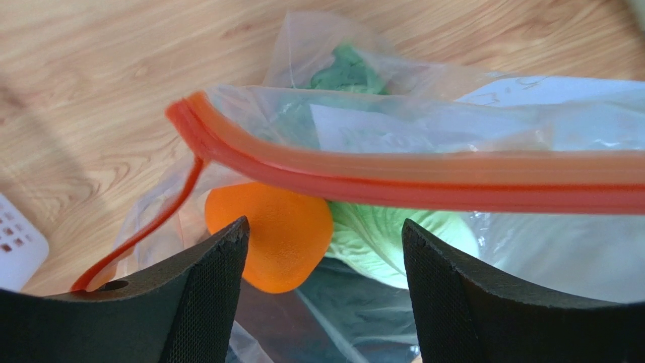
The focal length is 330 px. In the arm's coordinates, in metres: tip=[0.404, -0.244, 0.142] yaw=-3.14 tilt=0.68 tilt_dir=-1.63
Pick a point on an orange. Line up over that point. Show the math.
Orange: pixel (289, 216)
Spot straight below the gripper: (323, 214)
Error right in the picture ~ -0.017 m
Error up in the picture ~ 0.001 m
Picture right, in the arm's axes = (cos(yaw), sin(yaw)) = (cos(-3.14), sin(-3.14)) = (-1.000, -0.002)
Picture up, in the arm's axes = (-sin(yaw), cos(yaw)) = (0.002, -1.000)
Move = error right * picture right + error up * picture up = -0.017 * (-1.000, -0.002) + 0.001 * (0.002, -1.000) = (0.017, -0.001) m
New position = tip + move = (0.404, -0.244) + (0.017, -0.001) = (0.421, -0.245) m
Distance to move = sqrt(0.017**2 + (-0.001)**2) = 0.017 m
Already lined up (within 0.02 m)? 0.017 < 0.02, so yes
